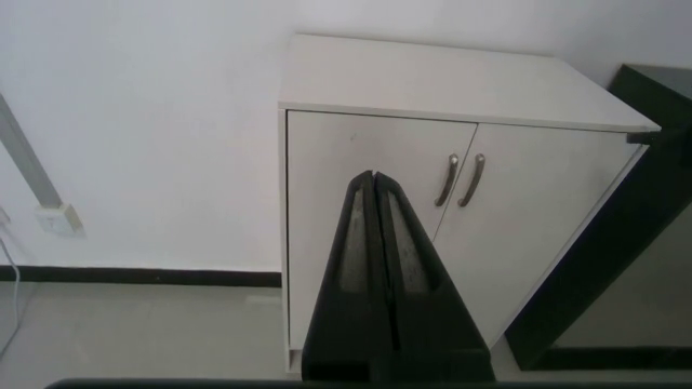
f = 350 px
- Depth difference? point x=681, y=313 vs. point x=559, y=152. I need it in centimeters.
- about 35.8 centimeters
- Camera distance of point x=438, y=137? I need it in centimeters.
- about 44.1 centimeters
- Say the depth of point x=396, y=115. I need it in centimeters.
- about 41.3 centimeters
